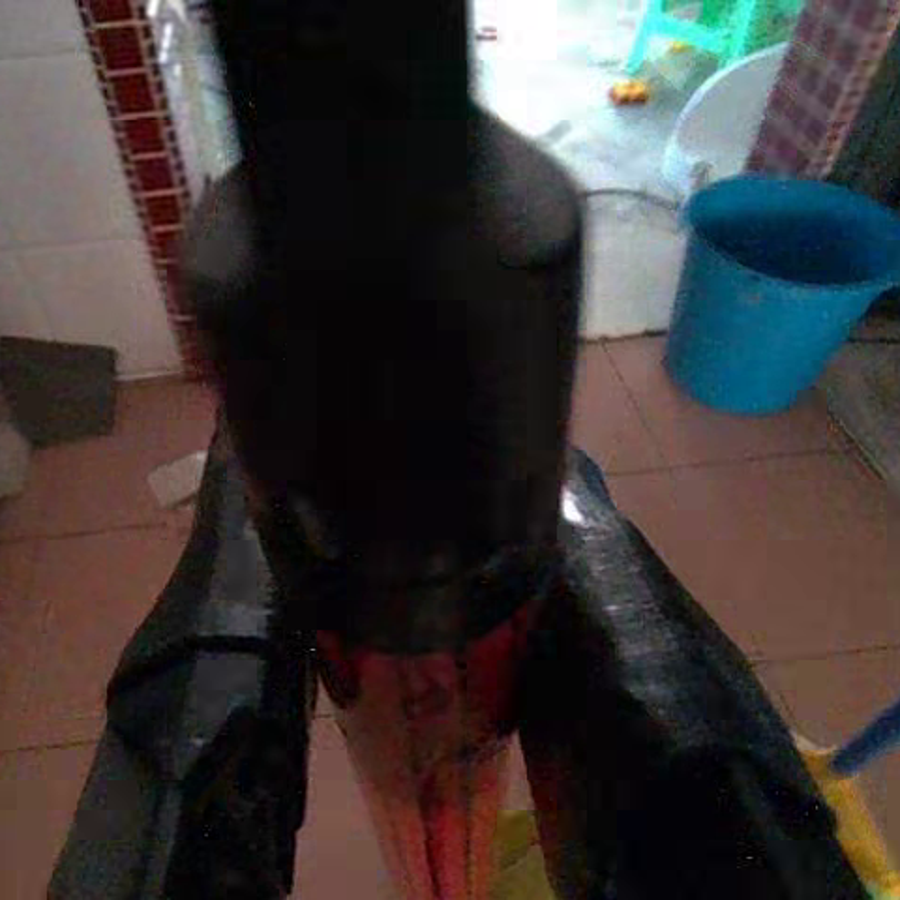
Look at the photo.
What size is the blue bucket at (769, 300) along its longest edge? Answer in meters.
Roughly 0.307 m at its longest.
